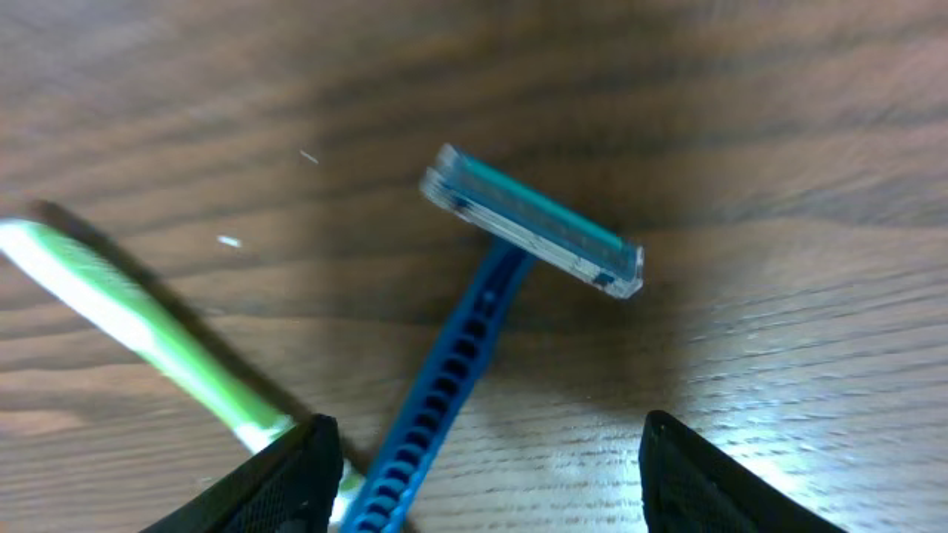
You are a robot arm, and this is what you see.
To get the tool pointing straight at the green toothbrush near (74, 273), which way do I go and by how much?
0.103 m left, 0.017 m up
